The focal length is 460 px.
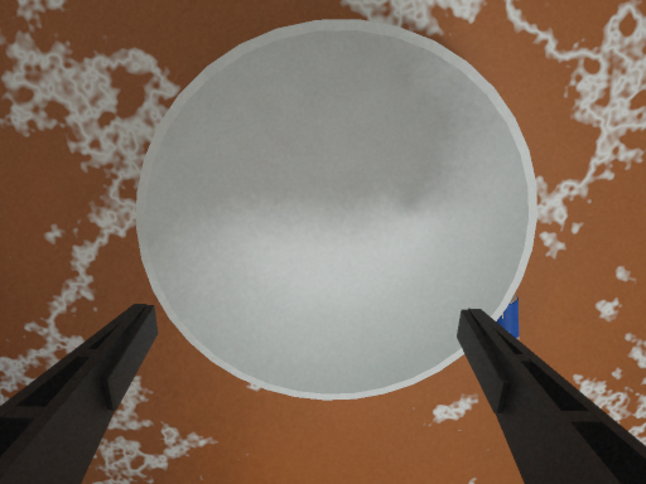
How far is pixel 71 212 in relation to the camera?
187 mm

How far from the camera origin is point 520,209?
0.16 m

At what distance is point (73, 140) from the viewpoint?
17.7cm

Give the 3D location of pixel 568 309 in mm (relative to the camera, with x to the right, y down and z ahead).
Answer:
(113, 31, 210)

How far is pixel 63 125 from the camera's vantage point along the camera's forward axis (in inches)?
6.88

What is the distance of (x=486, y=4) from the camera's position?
0.16 metres

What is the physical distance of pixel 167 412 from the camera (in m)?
0.22

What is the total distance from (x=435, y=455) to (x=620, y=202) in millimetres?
152

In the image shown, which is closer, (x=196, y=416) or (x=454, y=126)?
(x=454, y=126)

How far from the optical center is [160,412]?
0.22m

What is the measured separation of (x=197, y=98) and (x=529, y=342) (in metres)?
0.18

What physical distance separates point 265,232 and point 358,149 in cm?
5.1

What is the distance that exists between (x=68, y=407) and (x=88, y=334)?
5.43 inches

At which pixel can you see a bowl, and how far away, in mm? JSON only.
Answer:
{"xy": [334, 208], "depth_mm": 186}

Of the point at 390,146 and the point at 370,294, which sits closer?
the point at 390,146

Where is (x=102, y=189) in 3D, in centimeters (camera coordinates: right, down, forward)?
(-8.9, -2.1, 18.4)

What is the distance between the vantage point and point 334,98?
166 mm

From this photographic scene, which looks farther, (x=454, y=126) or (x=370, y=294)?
(x=370, y=294)
